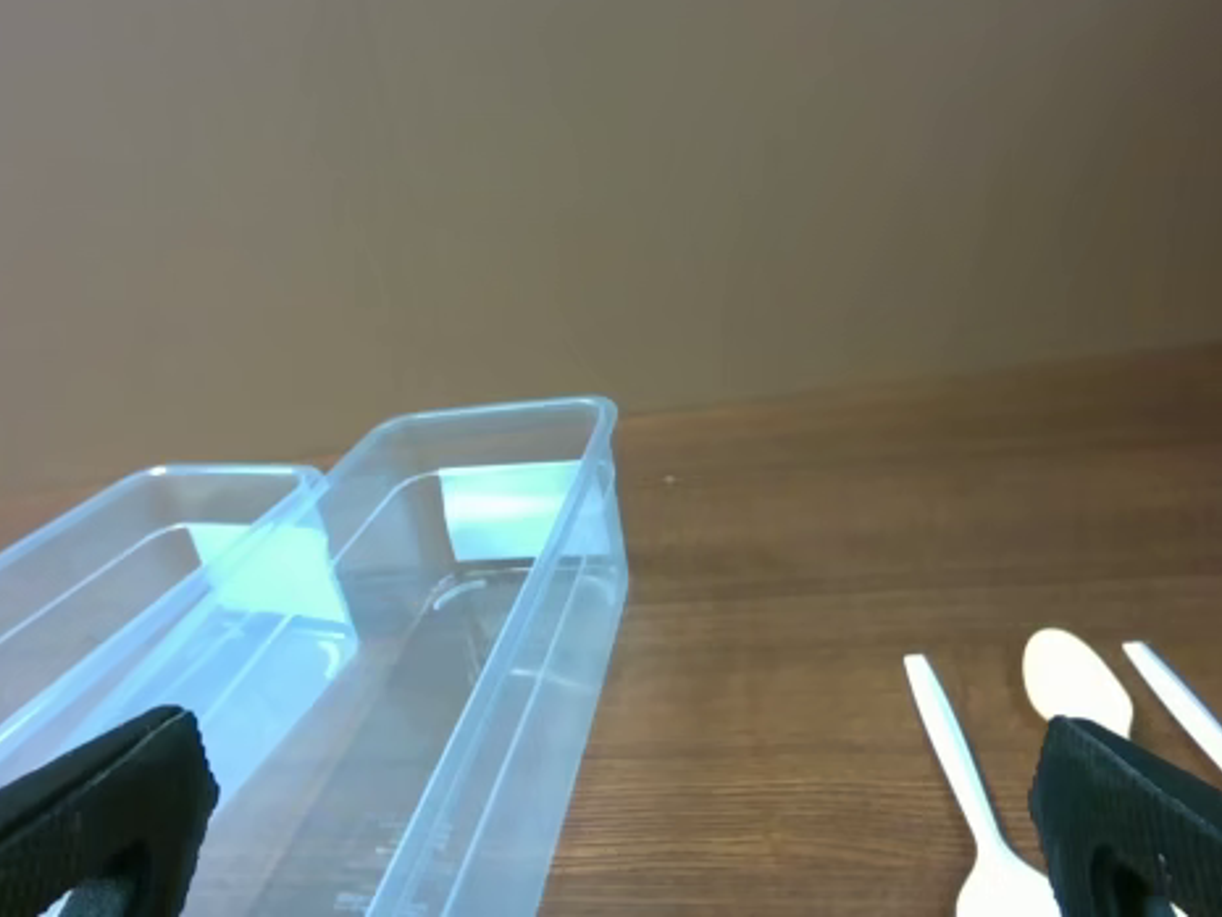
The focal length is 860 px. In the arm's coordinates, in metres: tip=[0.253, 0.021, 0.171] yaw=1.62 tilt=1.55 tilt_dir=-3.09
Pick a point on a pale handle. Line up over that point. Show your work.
Pale handle: at (939, 723)
Spot straight below the gripper: below the picture
Gap right in the picture ≈ 0.090 m
Gap up in the picture ≈ 0.176 m
Picture right, in the arm's axes = (cos(yaw), sin(yaw)) = (cos(1.62), sin(1.62)) = (-0.049, 0.999)
Picture up, in the arm's axes = (-sin(yaw), cos(yaw)) = (-0.999, -0.049)
Move = gap right × picture right + gap up × picture up = 0.090 × (-0.049, 0.999) + 0.176 × (-0.999, -0.049) = (-0.180, 0.081) m
New position = tip + move = (0.253, 0.021) + (-0.180, 0.081) = (0.073, 0.102) m
Distance to move = √((-0.180)² + 0.081²) = 0.197 m
Already lined up (within 0.02 m)? 0.197 ≥ 0.02, so no
